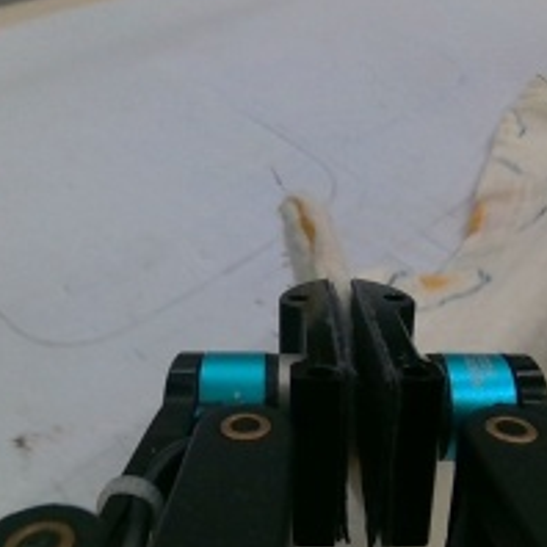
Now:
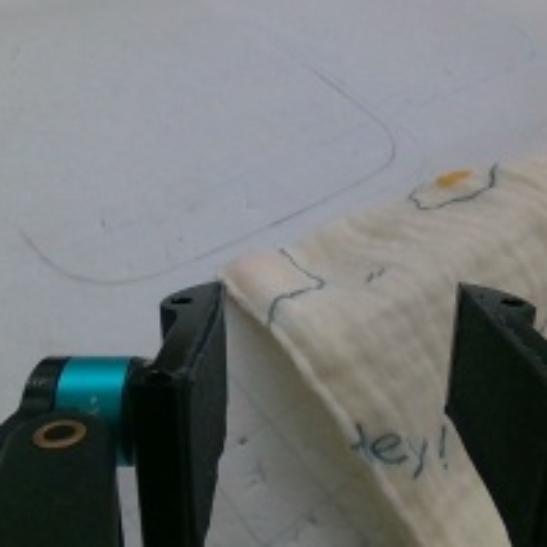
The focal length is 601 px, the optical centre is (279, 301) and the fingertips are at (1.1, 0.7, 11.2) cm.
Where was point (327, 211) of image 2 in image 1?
[274, 254]
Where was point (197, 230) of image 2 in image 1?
[155, 285]
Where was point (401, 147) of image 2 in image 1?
[341, 184]
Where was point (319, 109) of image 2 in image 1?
[262, 155]
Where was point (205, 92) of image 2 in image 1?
[155, 152]
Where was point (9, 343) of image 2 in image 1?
out of view
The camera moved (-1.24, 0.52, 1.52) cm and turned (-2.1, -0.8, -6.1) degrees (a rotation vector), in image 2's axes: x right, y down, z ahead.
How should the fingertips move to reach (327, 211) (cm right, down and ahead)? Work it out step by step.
Match in image 1: (274, 254)
Lens distortion: small
With the camera's turn undone = (274, 254) rotated by (2.1, 0.8, 6.1) degrees = (289, 232)
Disparity in x = 289 - 327 = -38 px
Pixels from centre = 289 - 279 = 10 px
Depth = (focal length · move right - pixels from centre · move ahead) / disparity = (601 · (-1.24) - 10 · 1.52) / (-38) = (-745.24 - 15.2) / (-38) = -760.44 / (-38) = 20.0 cm
Right of the camera = (x - centre x) · depth / focal length = (327 - 279) · 20.0 / 601 = 1.6 cm
Down from the camera = (y - centre y) · depth / focal length = (211 - 301) · 20.0 / 601 = -3.0 cm
From the fingertips = (right, down, depth) - fingertips = (1.6, -3.0, 20.0) - (1.1, 0.7, 11.2) = (0.5, -3.7, 8.8) cm
Would the fingertips close on that exact spot? no
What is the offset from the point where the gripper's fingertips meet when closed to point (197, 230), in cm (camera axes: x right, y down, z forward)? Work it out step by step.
Match in image 1: (155, 285)
Lens distortion: small
With the camera's turn undone = (155, 285) rotated by (2.1, 0.8, 6.1) degrees = (167, 250)
Disparity in x = 167 - 197 = -30 px
Pixels from centre = 167 - 279 = -112 px
Depth = (focal length · move right - pixels from centre · move ahead) / disparity = (601 · (-1.24) - (-112) · 1.52) / (-30) = (-745.24 - (-170.24)) / (-30) = -575 / (-30) = 19.2 cm
Right of the camera = (x - centre x) · depth / focal length = (197 - 279) · 19.2 / 601 = -2.6 cm
Down from the camera = (y - centre y) · depth / focal length = (230 - 301) · 19.2 / 601 = -2.3 cm
From the fingertips = (right, down, depth) - fingertips = (-2.6, -2.3, 19.2) - (1.1, 0.7, 11.2) = (-3.7, -3.0, 8.0) cm
Would the fingertips close on that exact spot? no
